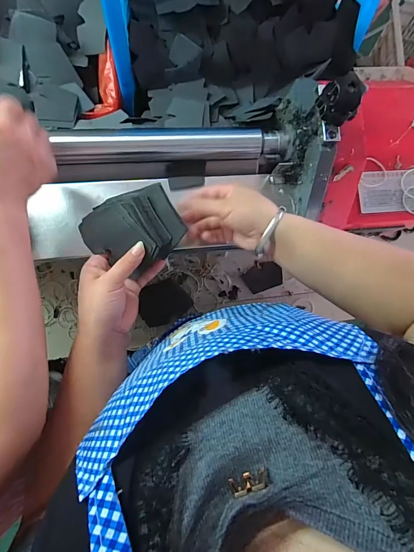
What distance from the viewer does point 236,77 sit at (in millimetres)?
545

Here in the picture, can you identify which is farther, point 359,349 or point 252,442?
point 359,349

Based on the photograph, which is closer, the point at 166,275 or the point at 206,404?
the point at 206,404

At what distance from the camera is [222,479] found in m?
0.19

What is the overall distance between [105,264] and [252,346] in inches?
9.05

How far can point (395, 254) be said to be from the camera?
13.03 inches

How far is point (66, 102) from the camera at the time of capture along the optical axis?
19.22 inches

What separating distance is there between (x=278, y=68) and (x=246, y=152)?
0.22 meters

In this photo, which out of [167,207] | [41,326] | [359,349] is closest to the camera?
[359,349]

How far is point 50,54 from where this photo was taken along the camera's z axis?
1.613 ft

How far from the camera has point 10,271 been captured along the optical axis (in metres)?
0.31

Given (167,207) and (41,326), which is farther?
(167,207)

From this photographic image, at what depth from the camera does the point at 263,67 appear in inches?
20.97

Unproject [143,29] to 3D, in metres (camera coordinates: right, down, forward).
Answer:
(-0.101, -0.391, 0.506)

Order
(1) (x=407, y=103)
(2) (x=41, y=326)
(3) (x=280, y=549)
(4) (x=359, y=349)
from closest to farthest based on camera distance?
(3) (x=280, y=549)
(4) (x=359, y=349)
(2) (x=41, y=326)
(1) (x=407, y=103)

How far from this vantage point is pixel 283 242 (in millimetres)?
361

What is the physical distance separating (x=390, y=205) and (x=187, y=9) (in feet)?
1.39

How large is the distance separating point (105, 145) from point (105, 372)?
280mm

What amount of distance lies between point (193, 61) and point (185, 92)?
70mm

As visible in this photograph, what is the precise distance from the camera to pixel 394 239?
67.4cm

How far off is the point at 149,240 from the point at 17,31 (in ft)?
1.32

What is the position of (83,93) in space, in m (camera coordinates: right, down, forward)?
(-0.201, -0.297, 0.522)

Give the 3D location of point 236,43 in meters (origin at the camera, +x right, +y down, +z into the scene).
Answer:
(0.048, -0.377, 0.519)
